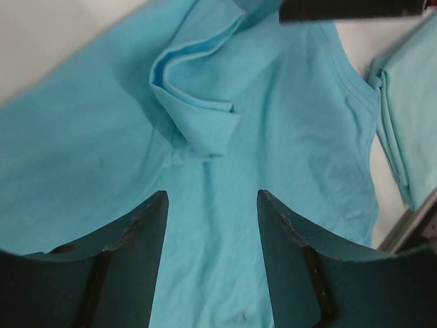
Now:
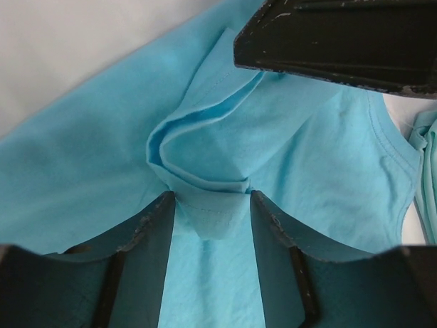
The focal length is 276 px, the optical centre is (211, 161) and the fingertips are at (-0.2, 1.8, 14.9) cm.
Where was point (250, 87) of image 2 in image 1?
[231, 30]
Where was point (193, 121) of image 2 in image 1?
[186, 54]
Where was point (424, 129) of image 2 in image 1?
[378, 71]
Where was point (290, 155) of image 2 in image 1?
[269, 95]
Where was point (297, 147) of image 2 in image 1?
[274, 88]
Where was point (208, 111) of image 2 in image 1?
[197, 46]
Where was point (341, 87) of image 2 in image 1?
[306, 37]
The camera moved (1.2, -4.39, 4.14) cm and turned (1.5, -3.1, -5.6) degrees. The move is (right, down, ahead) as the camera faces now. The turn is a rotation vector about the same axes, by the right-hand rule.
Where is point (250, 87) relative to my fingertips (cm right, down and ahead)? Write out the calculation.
Match in image 1: (231, 30)
Lens distortion: small
Without the rotation = (231, 30) rotated by (-1.5, 3.1, 5.6) degrees = (258, 41)
Shift in y = 41 - 87 = -46 px
Pixels from centre = 41 - 161 = -120 px
Depth = (focal length · move down - pixels from centre · move ahead) / shift = (276 · (-4.39) - (-120) · 4.14) / (-46) = (-1211.64 - (-496.8)) / (-46) = -714.84 / (-46) = 15.5 cm
Right of the camera = (x - centre x) · depth / focal length = (250 - 211) · 15.5 / 276 = 2.2 cm
Down from the camera = (y - centre y) · depth / focal length = (87 - 161) · 15.5 / 276 = -4.2 cm
From the fingertips = (right, down, depth) - fingertips = (2.2, -4.2, 15.5) - (-0.2, 1.8, 14.9) = (2.4, -6.0, 0.6) cm
Between the fingers? no
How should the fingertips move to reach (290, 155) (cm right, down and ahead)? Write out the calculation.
Match in image 1: (269, 95)
Lens distortion: small
Without the rotation = (269, 95) rotated by (-1.5, 3.1, 5.6) degrees = (290, 108)
Shift in y = 108 - 155 = -47 px
Pixels from centre = 108 - 161 = -53 px
Depth = (focal length · move down - pixels from centre · move ahead) / shift = (276 · (-4.39) - (-53) · 4.14) / (-47) = (-1211.64 - (-219.42)) / (-47) = -992.22 / (-47) = 21.1 cm
Right of the camera = (x - centre x) · depth / focal length = (290 - 211) · 21.1 / 276 = 6.0 cm
Down from the camera = (y - centre y) · depth / focal length = (155 - 161) · 21.1 / 276 = -0.5 cm
From the fingertips = (right, down, depth) - fingertips = (6.0, -0.5, 21.1) - (-0.2, 1.8, 14.9) = (6.2, -2.3, 6.2) cm
Between the fingers? no
